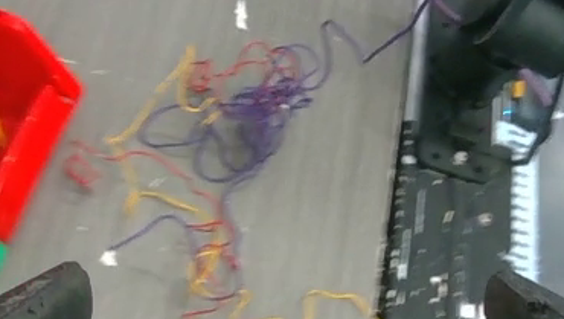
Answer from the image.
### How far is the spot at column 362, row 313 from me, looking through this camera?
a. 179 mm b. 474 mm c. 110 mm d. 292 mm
b

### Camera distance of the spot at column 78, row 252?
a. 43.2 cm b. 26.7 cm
a

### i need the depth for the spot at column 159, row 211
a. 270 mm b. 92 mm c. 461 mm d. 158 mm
c

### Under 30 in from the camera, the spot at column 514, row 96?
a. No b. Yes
b

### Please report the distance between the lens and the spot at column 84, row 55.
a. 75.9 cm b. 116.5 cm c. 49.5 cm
c

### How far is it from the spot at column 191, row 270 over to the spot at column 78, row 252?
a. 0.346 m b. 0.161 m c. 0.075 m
c

